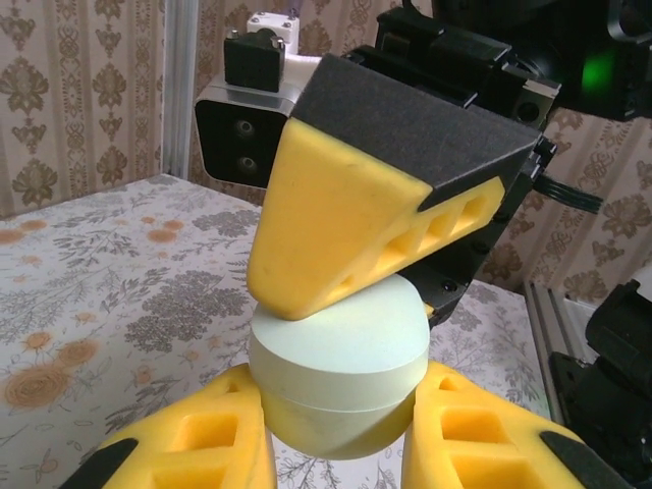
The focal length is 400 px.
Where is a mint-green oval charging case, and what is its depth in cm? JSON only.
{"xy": [337, 377], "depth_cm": 7.0}
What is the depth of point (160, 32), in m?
0.71
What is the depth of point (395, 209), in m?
0.07
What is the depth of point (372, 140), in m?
0.08
